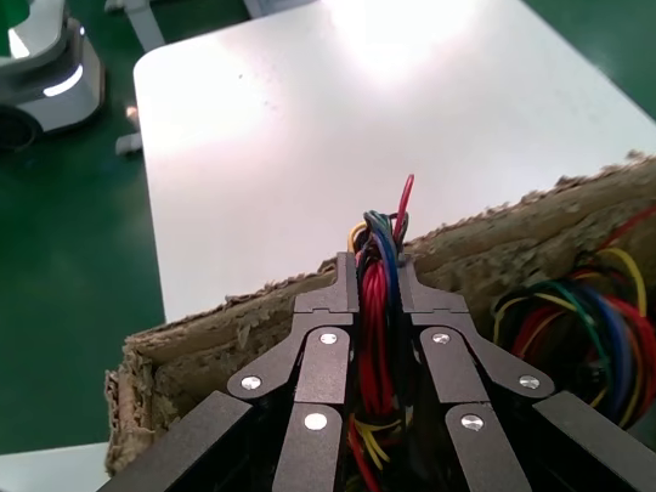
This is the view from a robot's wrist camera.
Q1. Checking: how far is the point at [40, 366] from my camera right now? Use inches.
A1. Roughly 53.2 inches.

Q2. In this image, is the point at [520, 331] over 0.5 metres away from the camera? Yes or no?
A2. No

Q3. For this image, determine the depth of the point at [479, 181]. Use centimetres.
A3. Around 56.0 centimetres.

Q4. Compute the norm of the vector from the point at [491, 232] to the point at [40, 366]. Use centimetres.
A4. Approximately 143.4 centimetres.

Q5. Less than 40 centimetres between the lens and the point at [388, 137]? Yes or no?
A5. No

